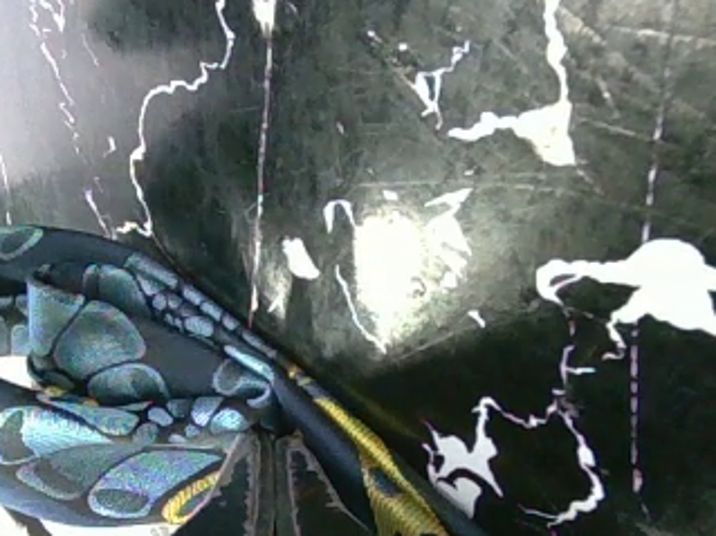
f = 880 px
If you measured straight from point (283, 337) to point (324, 202) with a ruler, what would you get? Tell me briefly. Between point (283, 337) and point (324, 202), the distance is 32 millimeters.
Let me know the depth of point (72, 310). Tell me briefly. The camera's distance to point (72, 310) comes out to 149 millimeters.
need distance point (443, 416) to point (52, 243)
Tell me briefly. The distance from point (443, 416) to point (52, 243) is 79 millimeters.
Is point (52, 243) at a shallower depth than point (443, 416)? (yes/no) no
Depth to point (672, 151), please. Use a full sentence. Relative to the camera, point (672, 151) sits at a depth of 78 millimeters.
Depth check: which is nearer the camera, point (324, 202) or point (283, 337)? Use a full sentence. In the comparison between point (324, 202) and point (283, 337), the closer to the camera is point (324, 202).
Determine the distance from point (72, 310) to point (384, 193). Use a full sentence. The actual distance between point (72, 310) and point (384, 193) is close to 69 millimeters.
Point (384, 193) is how far from the camera? Tell me briefly. Point (384, 193) appears at a camera distance of 107 millimeters.
